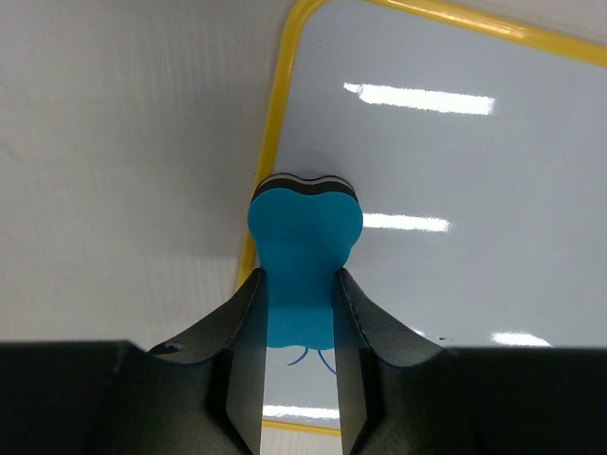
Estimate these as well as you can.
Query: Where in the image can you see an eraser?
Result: (303,227)
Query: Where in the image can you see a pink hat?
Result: not found
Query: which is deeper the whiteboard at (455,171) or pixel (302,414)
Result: pixel (302,414)
